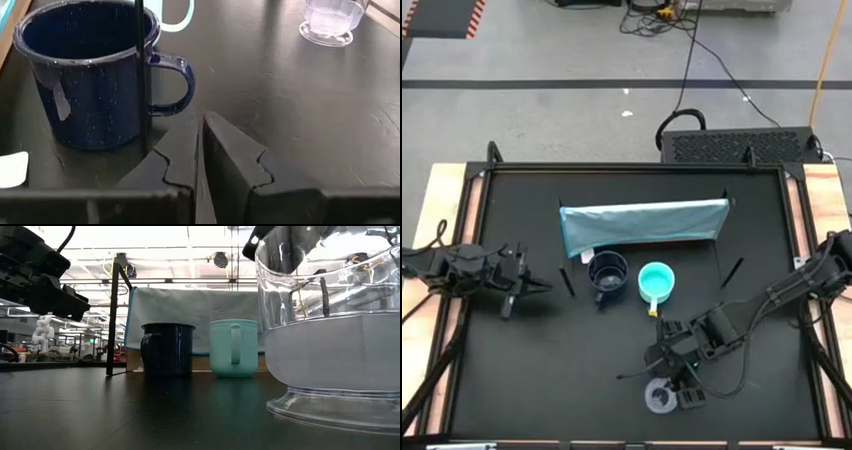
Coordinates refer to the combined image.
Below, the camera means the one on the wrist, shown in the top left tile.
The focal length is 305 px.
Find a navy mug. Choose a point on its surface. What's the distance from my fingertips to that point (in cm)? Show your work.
Where the fingertips would meet: at (200, 127), depth ≈ 11.0 cm
Navy mug: at (95, 71), depth ≈ 19.1 cm
Ahead = object depth − fingertip depth = 19.1 − 11.0 = 8.1 cm
Right of the fingertips ≈ -5.8 cm
Down from the fingertips ≈ -2.1 cm
Straight-line distance = √(ahead² + right² + down²) = √(8.1² + (-5.8)² + (-2.1)²) = 10.2 cm
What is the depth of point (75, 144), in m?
0.24
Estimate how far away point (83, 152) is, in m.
0.24
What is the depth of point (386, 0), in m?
2.80
